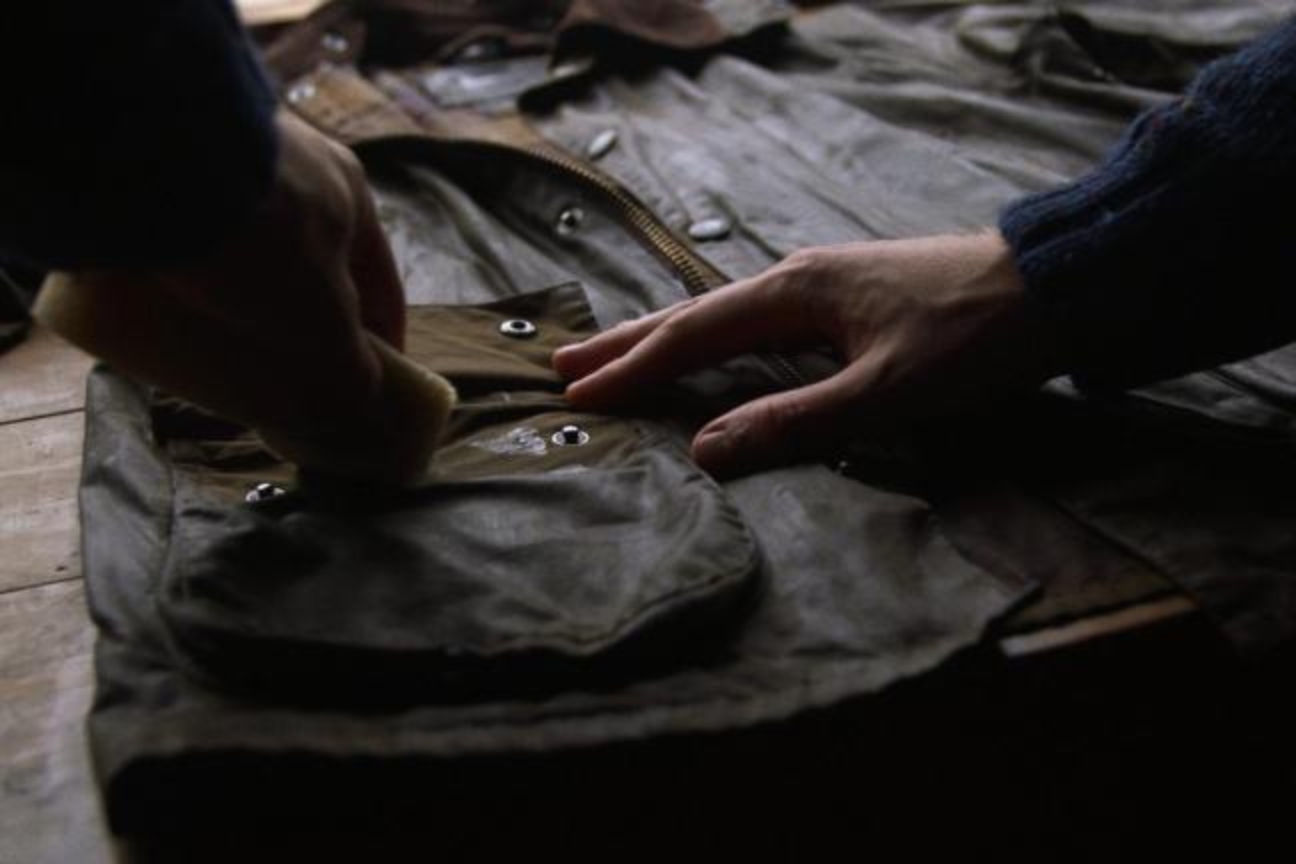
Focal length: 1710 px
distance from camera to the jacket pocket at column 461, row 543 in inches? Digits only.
22
